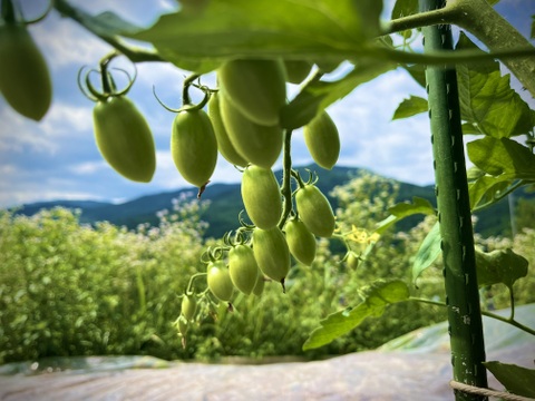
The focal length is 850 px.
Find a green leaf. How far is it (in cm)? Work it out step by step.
Location: (328, 93)
Opposite edges: (281, 120), (394, 64)
Size in the image = sqrt((394 - 281)**2 + (120 - 64)**2) = 126 px
Real size ~ 5.3 cm
Depth = focal length * real size / size in the image = 850 * 5.3 / 126 = 35.8 cm
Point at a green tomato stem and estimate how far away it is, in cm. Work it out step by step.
Location: (186, 89)
Opposite edges: (183, 105), (192, 74)
Size in the image = sqrt((192 - 183)**2 + (105 - 74)**2) = 32 px
Real size ~ 1.7 cm
Depth = focal length * real size / size in the image = 850 * 1.7 / 32 = 45.2 cm
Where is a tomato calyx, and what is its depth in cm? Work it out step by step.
Location: (187, 97)
Opposite edges: (161, 105), (215, 89)
Size in the image = sqrt((215 - 161)**2 + (105 - 89)**2) = 56 px
Real size ~ 2.9 cm
Depth = focal length * real size / size in the image = 850 * 2.9 / 56 = 44.0 cm
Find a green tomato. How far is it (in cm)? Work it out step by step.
Location: (125, 138)
Opposite edges: (106, 100), (146, 182)
Size in the image = sqrt((146 - 106)**2 + (182 - 100)**2) = 91 px
Real size ~ 4.2 cm
Depth = focal length * real size / size in the image = 850 * 4.2 / 91 = 39.2 cm
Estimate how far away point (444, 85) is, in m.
0.686
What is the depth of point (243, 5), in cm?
30.0
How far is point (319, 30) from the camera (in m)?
0.309
